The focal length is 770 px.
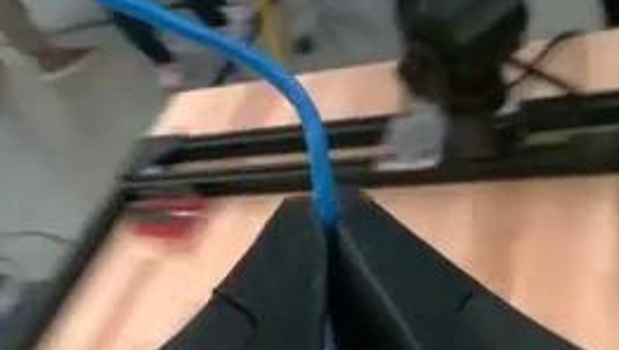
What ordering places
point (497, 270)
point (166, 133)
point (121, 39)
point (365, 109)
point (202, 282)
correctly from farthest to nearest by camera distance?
point (121, 39)
point (166, 133)
point (365, 109)
point (202, 282)
point (497, 270)

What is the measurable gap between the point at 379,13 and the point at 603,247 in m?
1.945

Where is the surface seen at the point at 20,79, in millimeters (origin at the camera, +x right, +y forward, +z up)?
(-1273, 3246, 418)

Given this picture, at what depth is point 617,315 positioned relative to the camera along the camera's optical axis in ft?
1.579

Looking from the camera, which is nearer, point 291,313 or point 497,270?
point 291,313

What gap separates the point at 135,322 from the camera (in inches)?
25.19

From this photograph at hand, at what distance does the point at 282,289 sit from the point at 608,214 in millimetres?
506

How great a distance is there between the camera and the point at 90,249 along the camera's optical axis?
0.728 meters

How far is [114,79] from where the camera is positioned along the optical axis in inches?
113.03

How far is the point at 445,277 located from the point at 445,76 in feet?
1.612

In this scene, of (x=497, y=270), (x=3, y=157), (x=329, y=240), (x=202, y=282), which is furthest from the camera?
(x=3, y=157)

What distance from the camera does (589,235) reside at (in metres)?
0.533

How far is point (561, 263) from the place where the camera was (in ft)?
1.717

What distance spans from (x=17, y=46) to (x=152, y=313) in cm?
281.4

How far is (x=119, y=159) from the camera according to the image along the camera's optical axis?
2.401 m

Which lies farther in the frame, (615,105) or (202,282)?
(202,282)

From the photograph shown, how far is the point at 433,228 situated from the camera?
1.932ft

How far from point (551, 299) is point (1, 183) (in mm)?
2425

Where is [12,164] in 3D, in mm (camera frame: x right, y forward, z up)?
(-1062, 2667, 37)

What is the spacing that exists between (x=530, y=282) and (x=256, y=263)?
0.468 meters

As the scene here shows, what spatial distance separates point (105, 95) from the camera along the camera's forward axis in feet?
9.191

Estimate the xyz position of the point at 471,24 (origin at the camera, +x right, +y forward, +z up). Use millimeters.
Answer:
(109, 521, 102)

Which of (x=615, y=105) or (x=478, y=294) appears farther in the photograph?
(x=615, y=105)
